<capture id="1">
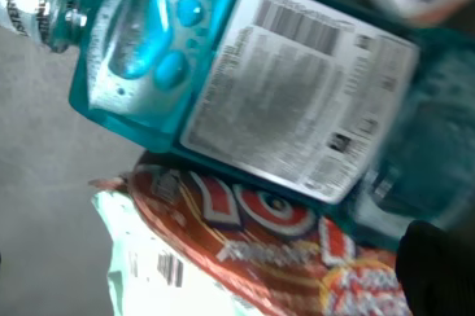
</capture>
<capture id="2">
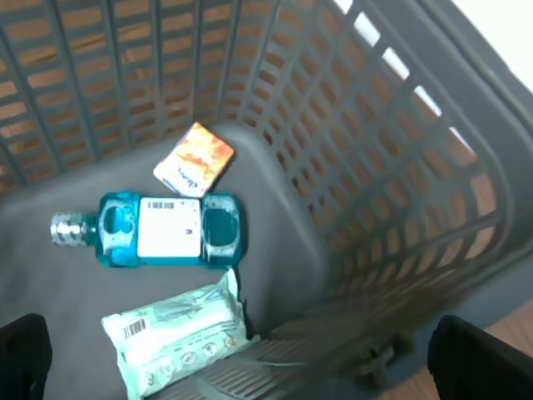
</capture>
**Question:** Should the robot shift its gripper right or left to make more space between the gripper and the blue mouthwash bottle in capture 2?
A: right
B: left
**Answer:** A

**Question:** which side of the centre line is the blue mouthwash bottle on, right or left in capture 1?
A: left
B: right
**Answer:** B

